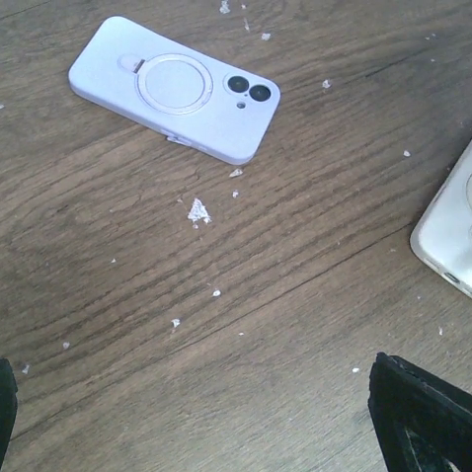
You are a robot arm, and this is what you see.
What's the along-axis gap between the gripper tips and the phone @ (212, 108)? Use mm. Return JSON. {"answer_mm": 228}
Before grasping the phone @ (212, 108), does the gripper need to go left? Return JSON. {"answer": false}
